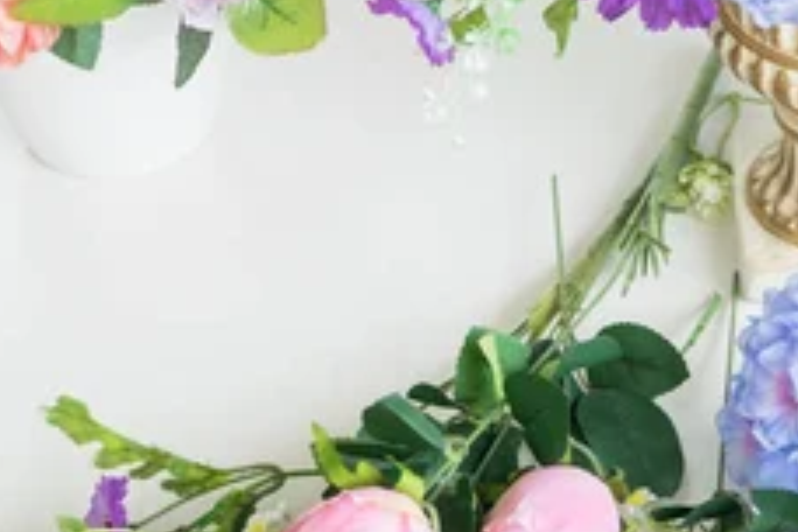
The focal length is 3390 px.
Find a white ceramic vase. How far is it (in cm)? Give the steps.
Pixel: (113, 103)
Endpoints: (12, 120), (222, 78)
Size in the image = √((222 - 12)² + (120 - 78)²) = 214 px
Actual size ≈ 9.6 cm
Depth = focal length × actual size / size in the image = 3390 × 9.6 / 214 = 152.1 cm
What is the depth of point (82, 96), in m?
1.508
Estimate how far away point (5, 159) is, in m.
1.560
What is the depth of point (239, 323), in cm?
147.8
